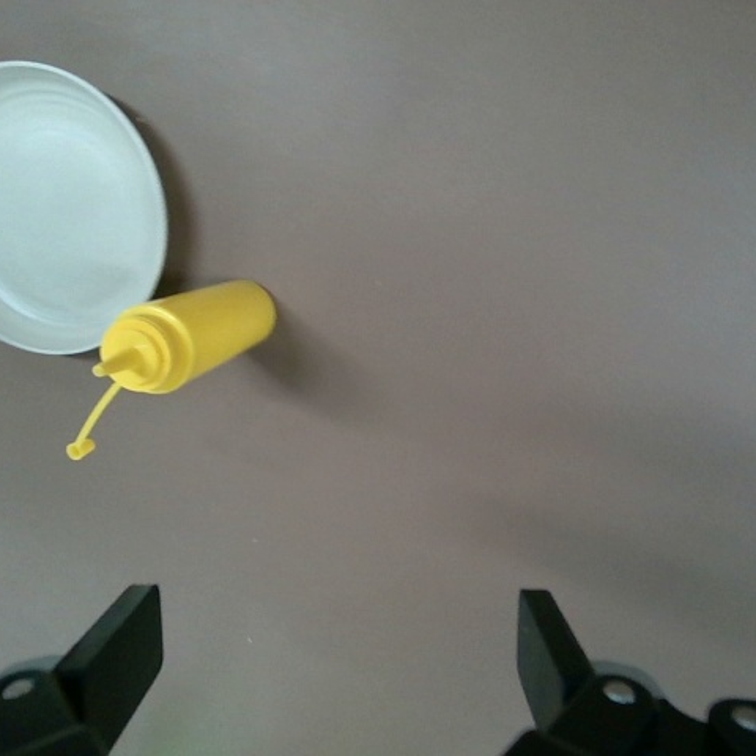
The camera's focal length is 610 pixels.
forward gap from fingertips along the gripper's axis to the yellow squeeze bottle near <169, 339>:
146 millimetres.
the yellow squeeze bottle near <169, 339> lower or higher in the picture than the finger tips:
Higher.
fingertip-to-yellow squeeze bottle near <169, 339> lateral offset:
Left 94 millimetres.
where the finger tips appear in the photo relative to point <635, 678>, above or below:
Above.
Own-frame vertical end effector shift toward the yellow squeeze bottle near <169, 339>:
Up.
